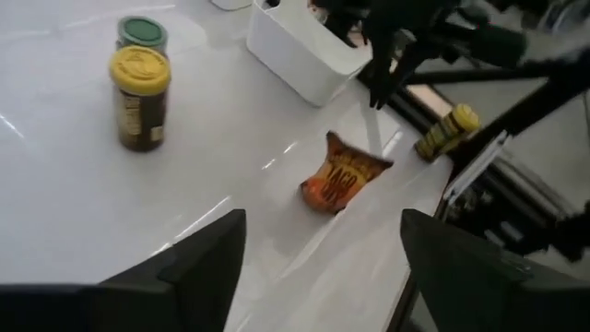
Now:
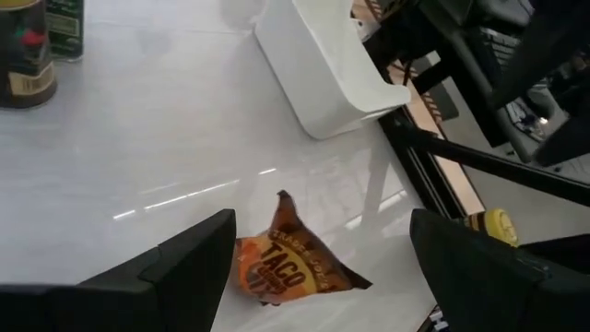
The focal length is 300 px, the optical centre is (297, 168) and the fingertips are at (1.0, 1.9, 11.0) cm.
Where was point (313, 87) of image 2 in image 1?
[306, 70]
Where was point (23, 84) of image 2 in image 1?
[157, 132]
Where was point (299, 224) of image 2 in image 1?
[343, 147]
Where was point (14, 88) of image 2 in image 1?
[154, 137]
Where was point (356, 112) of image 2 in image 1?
[342, 76]
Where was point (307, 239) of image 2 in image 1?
[350, 153]
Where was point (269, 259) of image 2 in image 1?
[333, 176]
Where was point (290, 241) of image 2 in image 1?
[342, 159]
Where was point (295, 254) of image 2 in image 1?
[347, 166]
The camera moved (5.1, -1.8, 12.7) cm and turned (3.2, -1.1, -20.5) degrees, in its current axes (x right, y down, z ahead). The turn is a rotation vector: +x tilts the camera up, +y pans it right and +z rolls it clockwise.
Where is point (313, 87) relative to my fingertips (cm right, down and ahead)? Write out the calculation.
Match in image 1: (306, 70)
Lens distortion: small
Corrected for the turn = (306, 70) rotated by (-3.2, 1.1, 20.5) degrees = (342, 98)
Disparity in x = 342 - 313 = 29 px
Pixels from centre = 342 - 297 = 45 px
Depth = (focal length * move right - pixels from centre * move ahead) / disparity = (300 * 5.1 - 45 * 12.7) / 29 = (1530 - 571.5) / 29 = 958.5 / 29 = 33.1 cm
Right of the camera = (x - centre x) * depth / focal length = (313 - 297) * 33.1 / 300 = 1.8 cm
Down from the camera = (y - centre y) * depth / focal length = (87 - 168) * 33.1 / 300 = -8.9 cm
From the fingertips = (right, down, depth) - fingertips = (1.8, -8.9, 33.1) - (1.0, 1.9, 11.0) = (0.8, -10.8, 22.1) cm
Would closing now pinch that exact spot? no
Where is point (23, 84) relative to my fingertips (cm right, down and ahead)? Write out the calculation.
Match in image 1: (157, 132)
Lens distortion: small
Corrected for the turn = (157, 132) rotated by (-3.2, 1.1, 20.5) degrees = (183, 104)
Disparity in x = 183 - 23 = 160 px
Pixels from centre = 183 - 297 = -114 px
Depth = (focal length * move right - pixels from centre * move ahead) / disparity = (300 * 5.1 - (-114) * 12.7) / 160 = (1530 - (-1447.8)) / 160 = 2977.8 / 160 = 18.6 cm
Right of the camera ~ -17.3 cm
Down from the camera ~ -5.3 cm
From the fingertips = (right, down, depth) - fingertips = (-17.3, -5.3, 18.6) - (1.0, 1.9, 11.0) = (-18.3, -7.2, 7.6) cm
Would closing now pinch that exact spot? no
